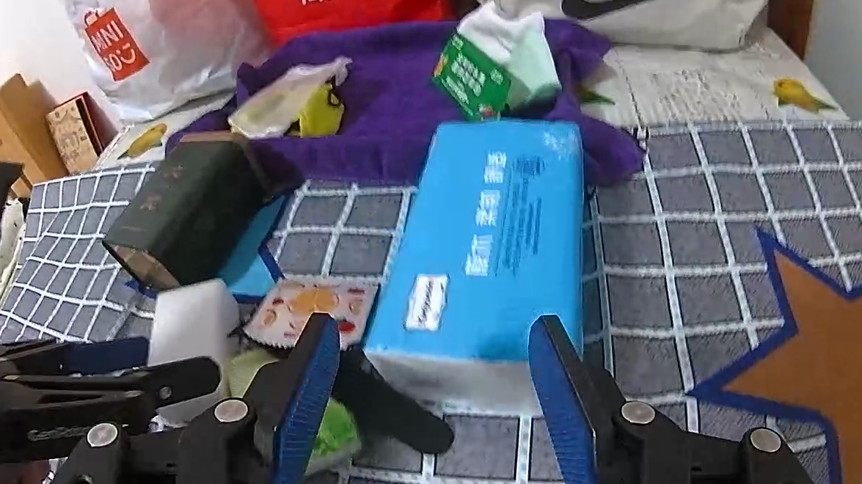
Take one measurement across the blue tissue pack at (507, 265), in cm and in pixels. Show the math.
Actual size ≈ 8.5 cm
Opposite edges: (393, 261), (580, 268)
Size in pixels = √((580 - 393)² + (268 - 261)²) = 187 px
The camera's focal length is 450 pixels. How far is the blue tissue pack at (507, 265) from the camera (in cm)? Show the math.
Distance = focal length × actual size / size in pixels = 450 × 8.5 / 187 = 20.5 cm
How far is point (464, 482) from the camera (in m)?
0.179
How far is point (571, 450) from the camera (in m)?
0.078
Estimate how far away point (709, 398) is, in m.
0.173
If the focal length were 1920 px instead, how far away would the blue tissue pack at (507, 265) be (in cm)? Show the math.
Distance = focal length × actual size / size in pixels = 1920 × 8.5 / 187 = 87.3 cm
